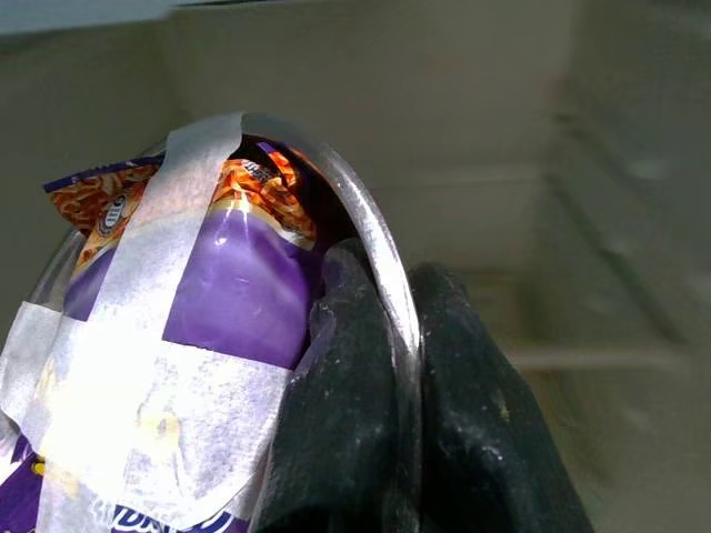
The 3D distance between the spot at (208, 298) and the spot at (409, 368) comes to 1.9 in.
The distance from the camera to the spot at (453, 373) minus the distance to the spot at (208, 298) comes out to -1.3 in.
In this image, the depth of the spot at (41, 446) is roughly 4.0 in.
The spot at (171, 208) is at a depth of 4.2 in.
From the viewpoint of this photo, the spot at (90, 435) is 3.8 in away.
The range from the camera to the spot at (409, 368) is 2.6 in.
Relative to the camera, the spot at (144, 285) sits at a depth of 4.0 in.
